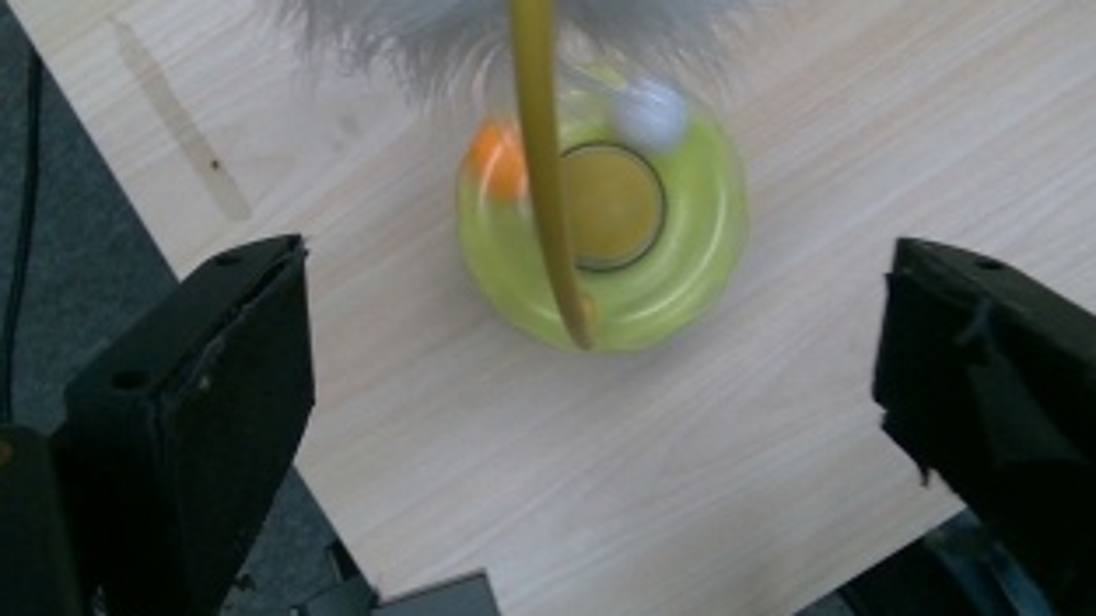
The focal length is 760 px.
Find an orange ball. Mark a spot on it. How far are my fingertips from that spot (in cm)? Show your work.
Where the fingertips would meet: at (593, 292), depth ≈ 11.4 cm
Orange ball: at (495, 155), depth ≈ 22.0 cm
Forward = object depth − fingertip depth = 22.0 − 11.4 = 10.6 cm
Right of the fingertips ≈ -1.9 cm
Down from the fingertips ≈ -3.2 cm
Total distance = √(forward² + right² + down²) = √(10.6² + (-1.9)² + (-3.2)²) = 11.2 cm
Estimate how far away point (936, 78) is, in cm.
27.2
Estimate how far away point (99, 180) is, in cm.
92.2
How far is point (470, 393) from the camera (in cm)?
27.9
